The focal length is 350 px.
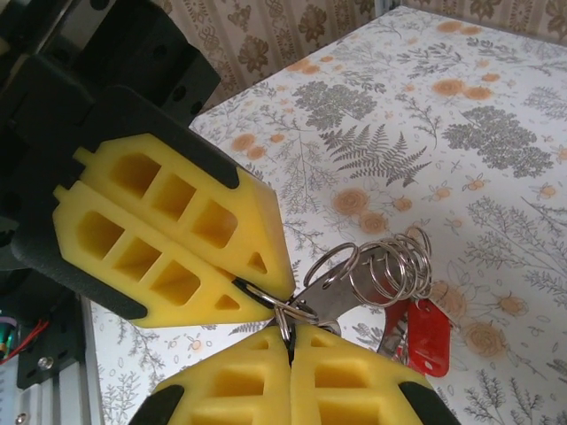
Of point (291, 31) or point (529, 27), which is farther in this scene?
point (291, 31)

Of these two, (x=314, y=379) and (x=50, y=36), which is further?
(x=50, y=36)

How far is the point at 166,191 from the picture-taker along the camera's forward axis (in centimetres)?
8.9

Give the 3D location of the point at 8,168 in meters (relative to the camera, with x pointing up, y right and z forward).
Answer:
(0.011, -0.071, 0.087)

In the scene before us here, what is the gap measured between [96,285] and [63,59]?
64 millimetres

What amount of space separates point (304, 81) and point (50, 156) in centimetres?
56.8

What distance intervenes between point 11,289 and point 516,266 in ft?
1.618

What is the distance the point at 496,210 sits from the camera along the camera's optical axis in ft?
1.112

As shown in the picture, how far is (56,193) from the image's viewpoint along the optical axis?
85mm

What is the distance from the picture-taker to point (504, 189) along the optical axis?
352 mm

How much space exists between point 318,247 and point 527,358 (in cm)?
19.8

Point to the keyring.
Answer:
[403,266]

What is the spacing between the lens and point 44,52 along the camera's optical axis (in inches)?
3.58

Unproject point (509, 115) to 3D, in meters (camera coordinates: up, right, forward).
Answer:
(0.117, 0.271, 0.415)

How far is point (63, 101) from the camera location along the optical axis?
83 mm

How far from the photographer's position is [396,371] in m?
0.066

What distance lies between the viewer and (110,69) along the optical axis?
11.1 cm

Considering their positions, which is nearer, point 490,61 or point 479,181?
point 479,181
